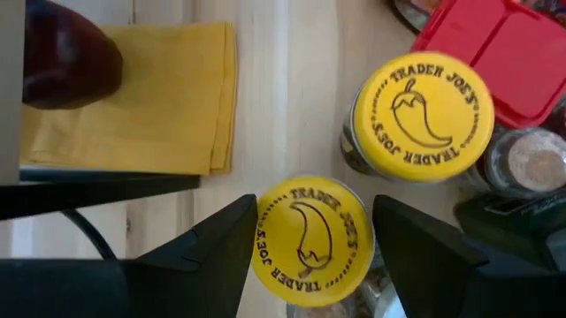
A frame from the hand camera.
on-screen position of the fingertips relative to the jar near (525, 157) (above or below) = below
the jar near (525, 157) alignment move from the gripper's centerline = 0.11m right; 0.01m up
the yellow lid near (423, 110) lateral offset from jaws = 0.04m right
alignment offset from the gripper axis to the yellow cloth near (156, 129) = 0.11m left; 0.00m up
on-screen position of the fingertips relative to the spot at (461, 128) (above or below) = below
